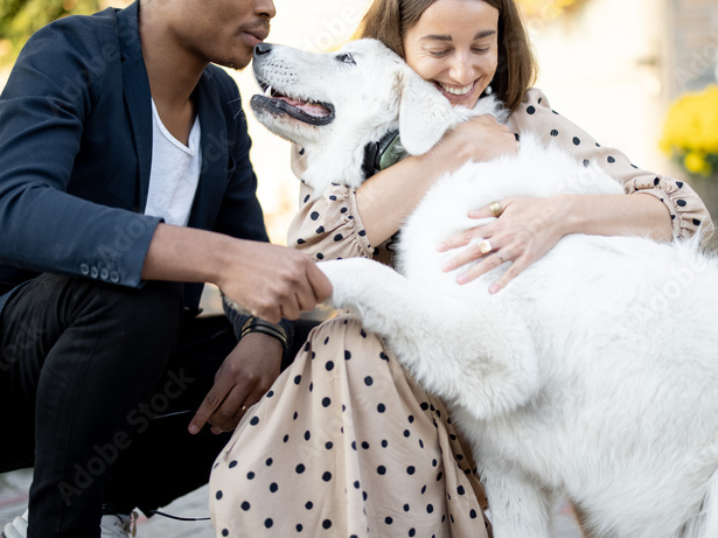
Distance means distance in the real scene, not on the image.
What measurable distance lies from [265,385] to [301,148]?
0.60 m

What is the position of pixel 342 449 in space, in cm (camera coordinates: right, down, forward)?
(-3, 36, 190)

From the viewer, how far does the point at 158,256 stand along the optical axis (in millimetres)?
1775

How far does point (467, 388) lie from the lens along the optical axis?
1.80 meters

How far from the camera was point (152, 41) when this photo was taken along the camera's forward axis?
230 cm

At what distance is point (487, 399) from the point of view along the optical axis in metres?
1.79

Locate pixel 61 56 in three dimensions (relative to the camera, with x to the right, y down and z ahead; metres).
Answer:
(-0.66, -0.47, 2.11)

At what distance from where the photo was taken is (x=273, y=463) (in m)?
1.92

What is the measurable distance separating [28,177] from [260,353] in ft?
2.17

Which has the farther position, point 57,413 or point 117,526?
point 117,526

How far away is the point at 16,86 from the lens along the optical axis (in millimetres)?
2008

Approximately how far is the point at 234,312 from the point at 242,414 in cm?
30

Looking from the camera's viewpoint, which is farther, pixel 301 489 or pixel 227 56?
pixel 227 56

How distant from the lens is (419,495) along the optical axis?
1933 mm

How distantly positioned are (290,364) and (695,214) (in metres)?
1.00

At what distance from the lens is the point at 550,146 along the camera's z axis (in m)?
2.17

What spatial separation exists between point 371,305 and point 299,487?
0.41 metres

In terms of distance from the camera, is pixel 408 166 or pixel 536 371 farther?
pixel 408 166

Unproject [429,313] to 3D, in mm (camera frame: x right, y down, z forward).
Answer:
(136, 86, 1813)

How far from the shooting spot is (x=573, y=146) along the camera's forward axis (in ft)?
7.48

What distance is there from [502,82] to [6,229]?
1255 millimetres
